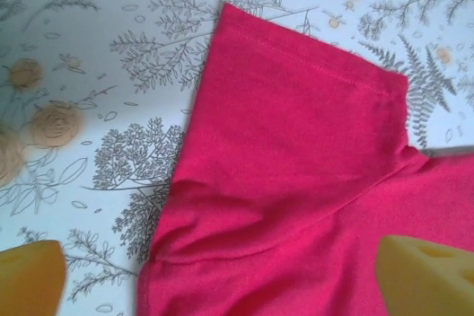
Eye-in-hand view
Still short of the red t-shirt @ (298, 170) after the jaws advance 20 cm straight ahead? No.
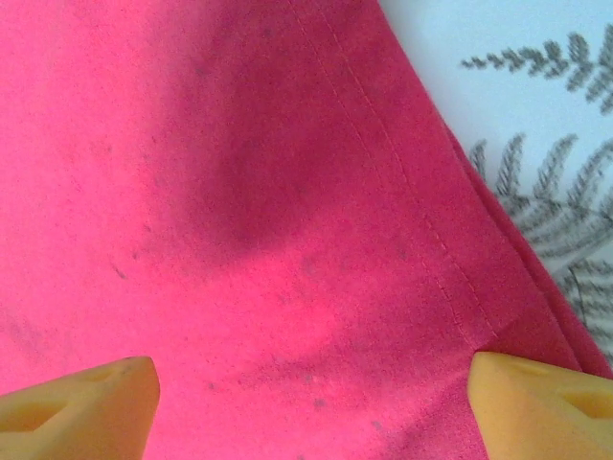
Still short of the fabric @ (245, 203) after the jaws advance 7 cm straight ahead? No.
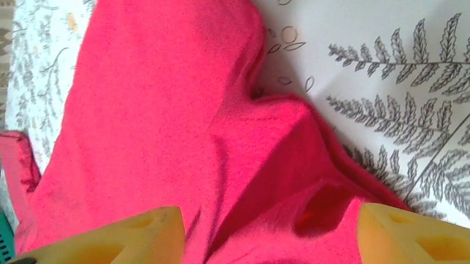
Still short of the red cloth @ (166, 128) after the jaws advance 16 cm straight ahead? No.
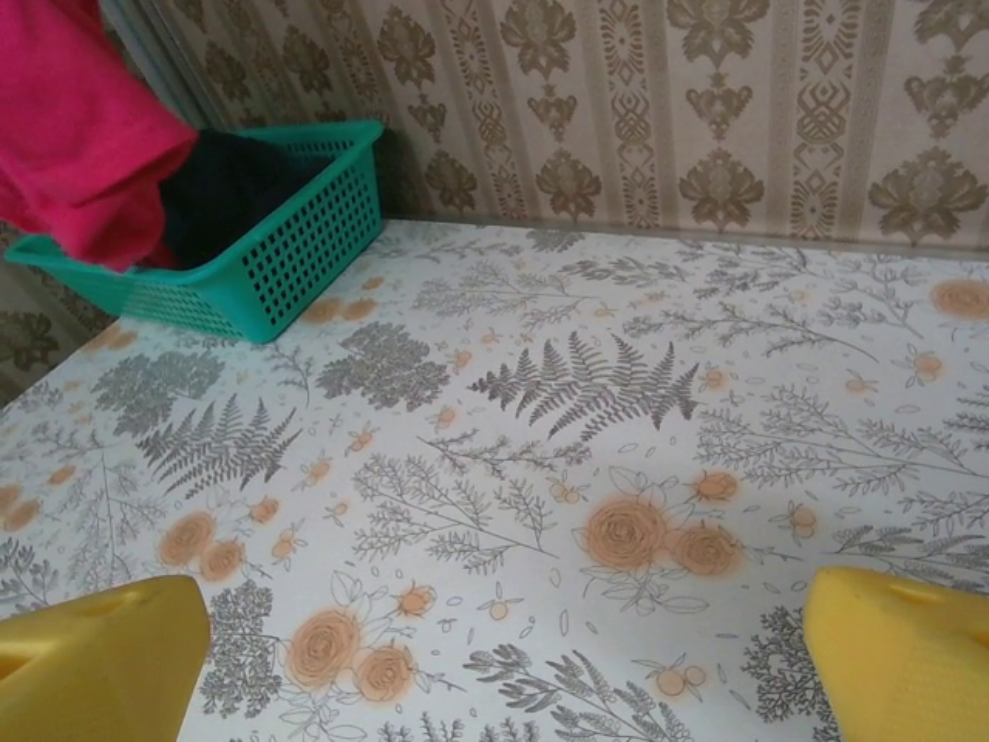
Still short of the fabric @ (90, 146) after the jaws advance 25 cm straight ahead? Yes.
